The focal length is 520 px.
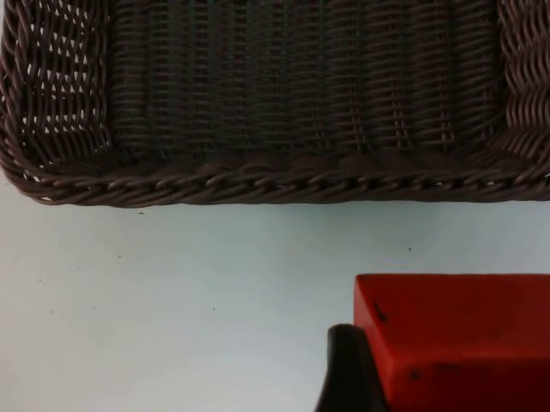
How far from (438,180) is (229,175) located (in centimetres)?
9.6

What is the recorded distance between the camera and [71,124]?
11.58 inches

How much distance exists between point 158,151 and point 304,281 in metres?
0.112

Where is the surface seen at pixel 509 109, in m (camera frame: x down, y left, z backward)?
(-0.059, -0.125, -0.281)

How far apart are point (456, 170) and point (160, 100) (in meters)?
0.170

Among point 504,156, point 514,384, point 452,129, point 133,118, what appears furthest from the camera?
point 133,118

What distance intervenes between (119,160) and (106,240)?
0.050 m

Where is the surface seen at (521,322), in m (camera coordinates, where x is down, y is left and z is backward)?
(0.018, -0.043, -0.093)

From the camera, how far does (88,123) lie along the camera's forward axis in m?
0.303

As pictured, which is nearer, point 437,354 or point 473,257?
point 437,354

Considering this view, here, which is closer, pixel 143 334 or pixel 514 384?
pixel 514 384

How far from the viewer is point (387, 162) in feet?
0.863

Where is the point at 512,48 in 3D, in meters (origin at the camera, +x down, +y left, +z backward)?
(-0.092, -0.127, -0.282)

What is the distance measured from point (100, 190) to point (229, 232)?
8.0 centimetres

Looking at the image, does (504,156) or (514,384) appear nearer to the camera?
(514,384)

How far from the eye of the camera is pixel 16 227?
320mm

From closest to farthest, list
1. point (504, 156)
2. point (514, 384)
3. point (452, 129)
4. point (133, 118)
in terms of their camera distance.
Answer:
1. point (514, 384)
2. point (504, 156)
3. point (452, 129)
4. point (133, 118)

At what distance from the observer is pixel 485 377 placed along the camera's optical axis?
8.4 centimetres

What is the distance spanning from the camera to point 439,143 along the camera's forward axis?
0.286m

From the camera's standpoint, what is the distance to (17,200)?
32.3 centimetres

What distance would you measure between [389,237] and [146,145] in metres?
0.148

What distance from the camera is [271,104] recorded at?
30.0 cm

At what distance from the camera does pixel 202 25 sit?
0.312 m
